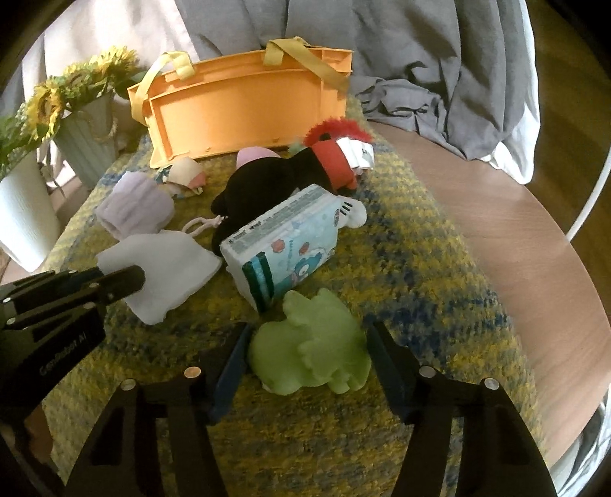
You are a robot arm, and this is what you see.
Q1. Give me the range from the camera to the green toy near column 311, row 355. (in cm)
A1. 10.2

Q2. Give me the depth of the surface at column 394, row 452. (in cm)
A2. 8.9

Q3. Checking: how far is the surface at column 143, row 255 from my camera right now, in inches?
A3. 5.6

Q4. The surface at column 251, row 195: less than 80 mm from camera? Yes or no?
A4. no

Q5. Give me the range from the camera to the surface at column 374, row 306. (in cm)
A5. 14.7

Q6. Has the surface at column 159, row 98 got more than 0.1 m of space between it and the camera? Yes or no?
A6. yes

